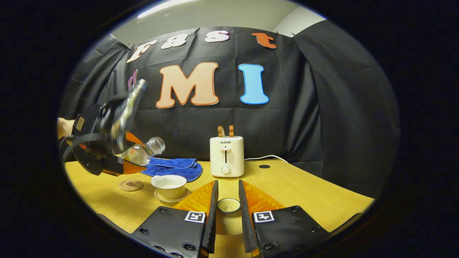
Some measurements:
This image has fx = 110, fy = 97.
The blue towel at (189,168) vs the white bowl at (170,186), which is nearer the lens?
The white bowl.
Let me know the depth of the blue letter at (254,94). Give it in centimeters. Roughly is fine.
About 62 cm.
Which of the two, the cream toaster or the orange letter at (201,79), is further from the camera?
The orange letter.
